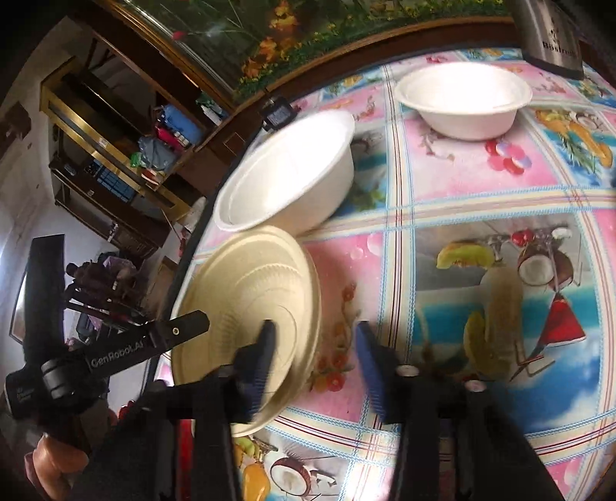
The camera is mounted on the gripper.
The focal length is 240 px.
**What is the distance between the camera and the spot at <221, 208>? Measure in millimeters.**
213 mm

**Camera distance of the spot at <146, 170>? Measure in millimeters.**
1447 mm

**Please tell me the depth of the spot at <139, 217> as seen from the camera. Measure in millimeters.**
2981 mm

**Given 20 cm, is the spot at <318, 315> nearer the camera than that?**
Yes

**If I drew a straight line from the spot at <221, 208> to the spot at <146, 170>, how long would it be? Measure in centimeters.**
190.2 cm

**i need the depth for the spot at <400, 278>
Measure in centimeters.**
14.1 cm

